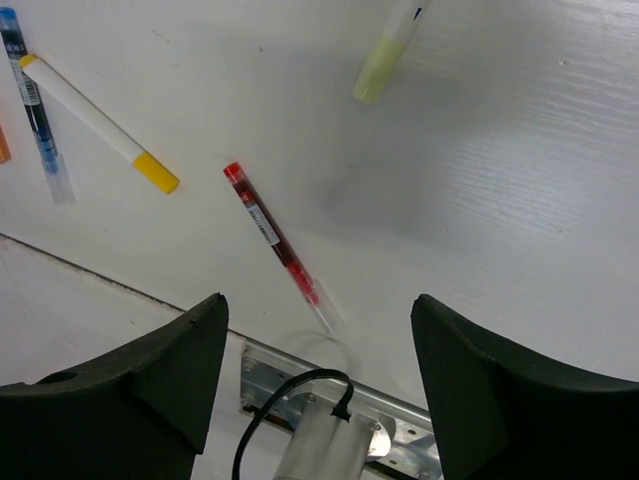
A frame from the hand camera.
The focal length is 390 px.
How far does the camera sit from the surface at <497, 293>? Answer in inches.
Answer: 9.2 inches.
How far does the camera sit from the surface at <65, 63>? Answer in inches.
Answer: 9.8 inches.
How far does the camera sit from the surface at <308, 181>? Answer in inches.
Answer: 9.2 inches.
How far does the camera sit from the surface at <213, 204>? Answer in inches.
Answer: 10.7 inches.
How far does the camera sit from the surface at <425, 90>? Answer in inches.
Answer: 7.2 inches.
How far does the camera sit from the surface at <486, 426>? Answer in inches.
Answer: 3.3 inches.
